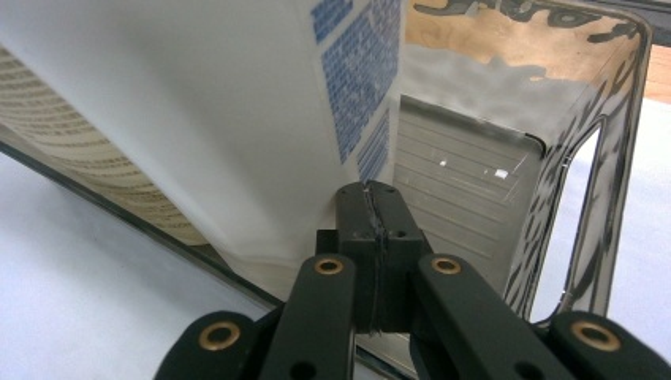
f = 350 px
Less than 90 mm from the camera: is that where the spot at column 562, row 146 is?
no
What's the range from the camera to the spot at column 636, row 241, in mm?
approximately 161 mm
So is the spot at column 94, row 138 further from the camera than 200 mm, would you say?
no
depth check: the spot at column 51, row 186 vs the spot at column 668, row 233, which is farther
the spot at column 51, row 186
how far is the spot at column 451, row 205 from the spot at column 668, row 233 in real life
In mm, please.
approximately 99 mm
